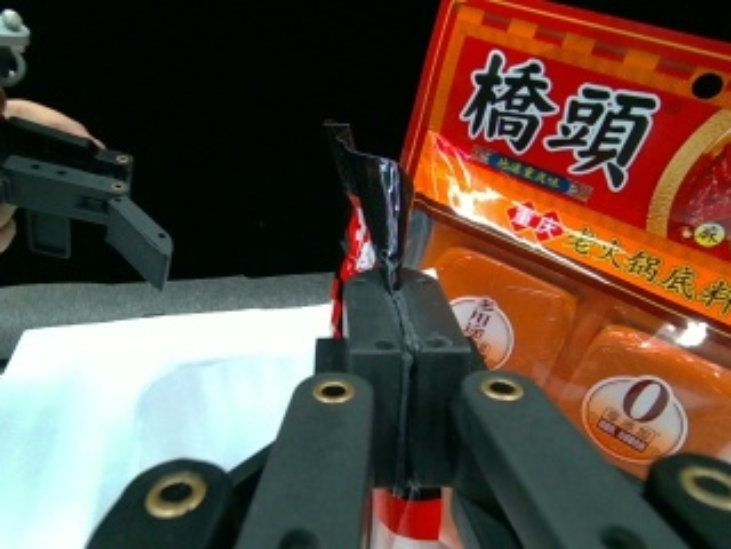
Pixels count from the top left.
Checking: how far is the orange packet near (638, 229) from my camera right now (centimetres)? Around 18.3 centimetres
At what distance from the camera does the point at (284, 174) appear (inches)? Around 43.5 inches
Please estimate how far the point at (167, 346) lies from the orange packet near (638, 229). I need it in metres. Around 0.319 metres
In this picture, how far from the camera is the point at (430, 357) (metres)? Around 0.080 metres
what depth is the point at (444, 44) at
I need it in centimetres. Around 19.1 centimetres
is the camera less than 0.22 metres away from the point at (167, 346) No
